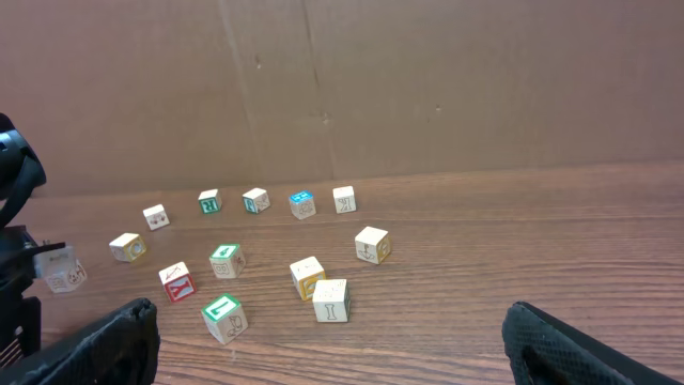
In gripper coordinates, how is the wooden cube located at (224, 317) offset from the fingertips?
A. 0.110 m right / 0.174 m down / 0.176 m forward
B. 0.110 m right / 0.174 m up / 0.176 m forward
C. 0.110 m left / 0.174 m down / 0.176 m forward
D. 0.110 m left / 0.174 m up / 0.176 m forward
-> C
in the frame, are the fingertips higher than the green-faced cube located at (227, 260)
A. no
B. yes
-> A
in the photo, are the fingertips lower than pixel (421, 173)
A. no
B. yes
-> B
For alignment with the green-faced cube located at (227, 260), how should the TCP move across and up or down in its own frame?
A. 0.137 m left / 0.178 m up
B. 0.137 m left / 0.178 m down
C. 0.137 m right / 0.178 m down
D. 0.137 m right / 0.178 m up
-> B
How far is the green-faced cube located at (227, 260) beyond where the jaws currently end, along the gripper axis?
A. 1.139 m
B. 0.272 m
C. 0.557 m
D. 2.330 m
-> B
